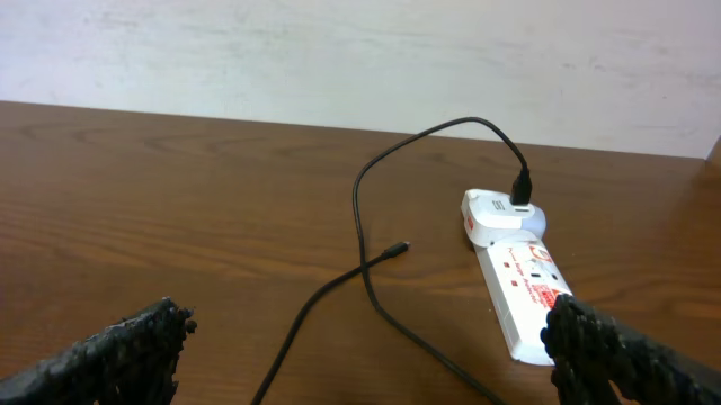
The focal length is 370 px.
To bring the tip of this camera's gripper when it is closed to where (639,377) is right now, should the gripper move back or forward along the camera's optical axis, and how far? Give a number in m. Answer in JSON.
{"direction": "back", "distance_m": 0.032}

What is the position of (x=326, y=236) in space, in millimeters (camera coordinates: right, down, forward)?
(-33, 38, 388)

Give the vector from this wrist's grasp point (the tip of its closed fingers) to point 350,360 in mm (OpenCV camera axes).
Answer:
(-4, 84, 177)

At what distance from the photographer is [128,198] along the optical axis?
16.71 inches

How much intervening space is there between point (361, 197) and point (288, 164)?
124 millimetres

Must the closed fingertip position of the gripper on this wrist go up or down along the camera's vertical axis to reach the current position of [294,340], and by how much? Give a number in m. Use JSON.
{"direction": "down", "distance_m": 0.074}

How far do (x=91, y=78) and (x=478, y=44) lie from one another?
0.610 m

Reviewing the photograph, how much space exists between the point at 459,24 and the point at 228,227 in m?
0.421

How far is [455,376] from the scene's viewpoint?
0.881 ft

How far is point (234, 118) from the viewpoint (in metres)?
0.612

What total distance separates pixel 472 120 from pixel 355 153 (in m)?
0.200

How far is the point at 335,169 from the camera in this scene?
20.04 inches

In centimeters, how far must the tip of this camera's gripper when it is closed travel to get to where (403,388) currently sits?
19.3

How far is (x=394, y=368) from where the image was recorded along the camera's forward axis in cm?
27.0

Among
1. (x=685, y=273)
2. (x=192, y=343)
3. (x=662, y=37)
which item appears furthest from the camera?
(x=662, y=37)

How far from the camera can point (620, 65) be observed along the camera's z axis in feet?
1.784

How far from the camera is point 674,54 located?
53.2 cm

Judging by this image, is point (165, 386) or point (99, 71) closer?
point (165, 386)

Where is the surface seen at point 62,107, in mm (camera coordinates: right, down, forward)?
(-505, -160, 620)

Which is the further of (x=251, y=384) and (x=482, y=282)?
(x=482, y=282)

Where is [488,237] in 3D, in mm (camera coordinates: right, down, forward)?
(129, 36, 358)

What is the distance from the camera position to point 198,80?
579 millimetres

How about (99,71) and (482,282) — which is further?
(99,71)

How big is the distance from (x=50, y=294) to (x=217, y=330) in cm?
15.3

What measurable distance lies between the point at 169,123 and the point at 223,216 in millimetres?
298

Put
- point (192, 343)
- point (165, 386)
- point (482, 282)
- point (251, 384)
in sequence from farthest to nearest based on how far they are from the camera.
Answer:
1. point (482, 282)
2. point (192, 343)
3. point (251, 384)
4. point (165, 386)

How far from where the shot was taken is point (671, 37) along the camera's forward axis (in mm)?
520
